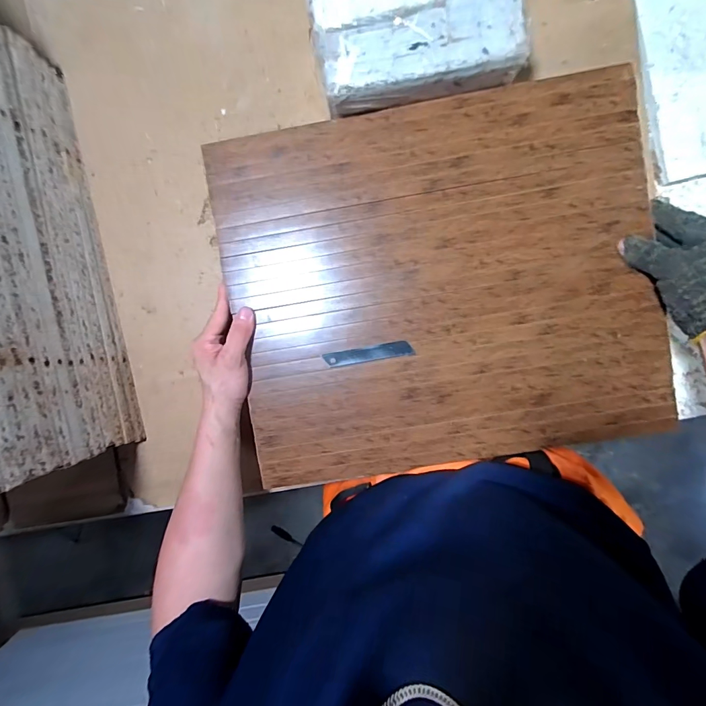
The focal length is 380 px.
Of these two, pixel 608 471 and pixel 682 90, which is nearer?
pixel 682 90

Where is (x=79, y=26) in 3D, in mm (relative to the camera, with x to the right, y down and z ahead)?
(-330, -393, 454)

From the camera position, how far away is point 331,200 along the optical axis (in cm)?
41.3

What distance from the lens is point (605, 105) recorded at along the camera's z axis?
391 mm

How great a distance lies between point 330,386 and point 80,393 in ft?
0.876

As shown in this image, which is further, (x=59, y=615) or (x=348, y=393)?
(x=59, y=615)

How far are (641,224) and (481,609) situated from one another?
40.0 centimetres

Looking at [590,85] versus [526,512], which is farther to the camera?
[590,85]

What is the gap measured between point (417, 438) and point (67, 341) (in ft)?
1.281

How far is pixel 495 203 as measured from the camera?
0.401 meters

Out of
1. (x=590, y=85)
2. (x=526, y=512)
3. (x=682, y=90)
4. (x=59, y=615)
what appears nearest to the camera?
(x=526, y=512)

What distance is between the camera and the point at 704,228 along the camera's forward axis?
0.356 m

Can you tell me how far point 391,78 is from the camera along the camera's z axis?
1.199 ft

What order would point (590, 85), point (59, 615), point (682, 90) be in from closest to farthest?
point (590, 85) < point (682, 90) < point (59, 615)

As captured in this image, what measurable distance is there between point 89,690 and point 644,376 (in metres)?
1.603

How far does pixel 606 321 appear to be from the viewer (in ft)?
1.327

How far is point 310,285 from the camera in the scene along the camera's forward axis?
419 millimetres

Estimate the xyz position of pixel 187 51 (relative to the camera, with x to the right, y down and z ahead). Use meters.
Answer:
(-0.201, -0.366, 0.458)

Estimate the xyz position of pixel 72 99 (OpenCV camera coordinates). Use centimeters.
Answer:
(-34.3, -31.0, 46.1)

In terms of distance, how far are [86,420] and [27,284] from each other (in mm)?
148

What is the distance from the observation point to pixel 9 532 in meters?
0.489

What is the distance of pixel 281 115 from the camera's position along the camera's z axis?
1.536 feet

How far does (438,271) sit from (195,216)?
31.0 cm
